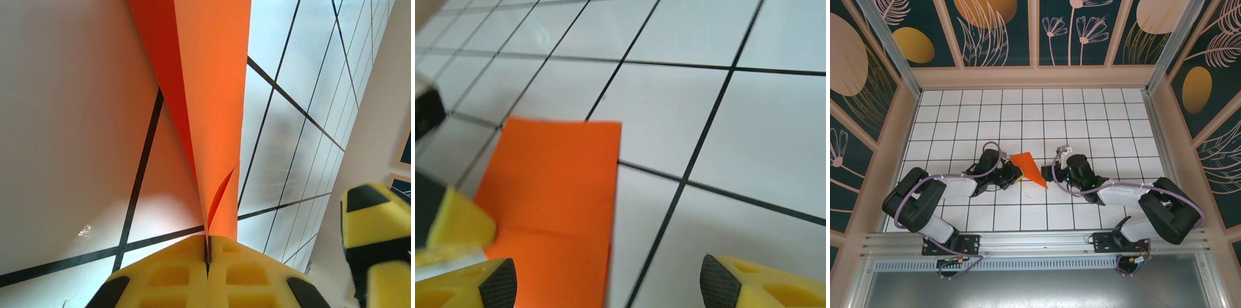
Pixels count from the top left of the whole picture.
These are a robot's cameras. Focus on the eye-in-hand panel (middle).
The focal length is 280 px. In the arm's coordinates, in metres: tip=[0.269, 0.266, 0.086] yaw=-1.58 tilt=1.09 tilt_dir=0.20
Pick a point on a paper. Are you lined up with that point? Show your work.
Paper: at (554, 181)
Going straight down, the gripper lands at: (661, 301)
Error right in the picture: about -0.072 m
Error up in the picture: about 0.091 m
Picture right, in the arm's axes = (cos(yaw), sin(yaw)) = (cos(-1.58), sin(-1.58)) = (-0.009, -1.000)
Picture up, in the arm's axes = (-sin(yaw), cos(yaw)) = (1.000, -0.009)
Move = error right * picture right + error up * picture up = -0.072 * (-0.009, -1.000) + 0.091 * (1.000, -0.009) = (0.092, 0.071) m
Goal = tip + move = (0.269, 0.266) + (0.092, 0.071) = (0.361, 0.337) m
Length of the move = sqrt(0.092^2 + 0.071^2) = 0.116 m
Lined up (within 0.02 m)? 0.116 >= 0.02, so no
